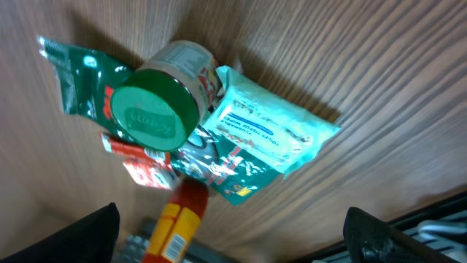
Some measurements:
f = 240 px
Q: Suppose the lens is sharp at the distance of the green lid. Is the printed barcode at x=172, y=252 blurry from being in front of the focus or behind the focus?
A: behind the focus
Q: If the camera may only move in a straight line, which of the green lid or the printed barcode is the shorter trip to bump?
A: the green lid
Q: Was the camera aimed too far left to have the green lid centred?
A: no
